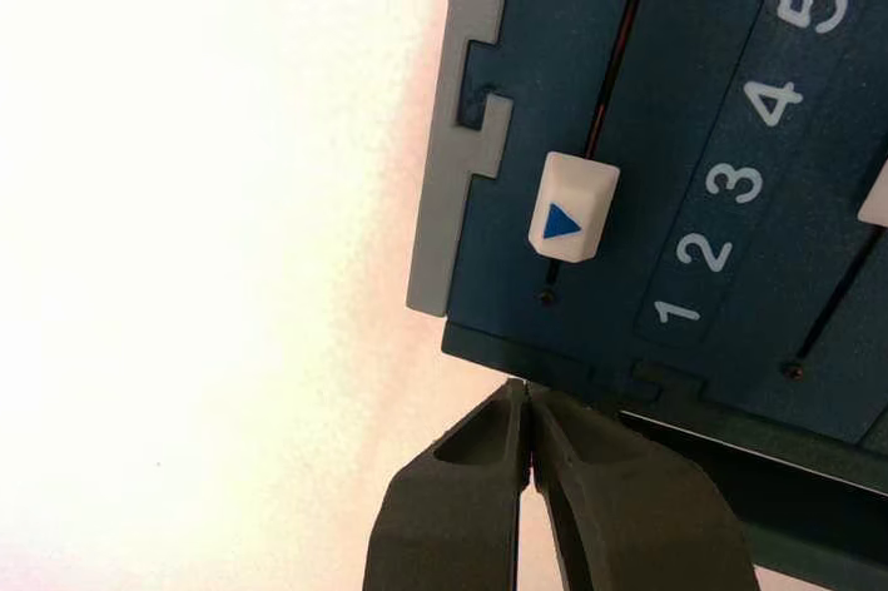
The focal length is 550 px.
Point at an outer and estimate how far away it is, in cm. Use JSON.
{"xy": [574, 205], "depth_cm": 9.5}
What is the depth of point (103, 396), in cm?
32.0
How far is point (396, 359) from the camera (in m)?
0.255
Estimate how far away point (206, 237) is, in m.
0.245
